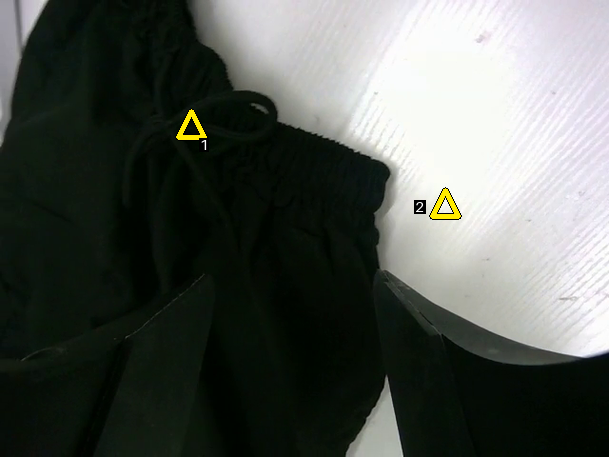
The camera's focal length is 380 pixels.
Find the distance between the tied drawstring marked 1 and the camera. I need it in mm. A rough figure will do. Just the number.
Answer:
194
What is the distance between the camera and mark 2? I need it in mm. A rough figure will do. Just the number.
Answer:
201
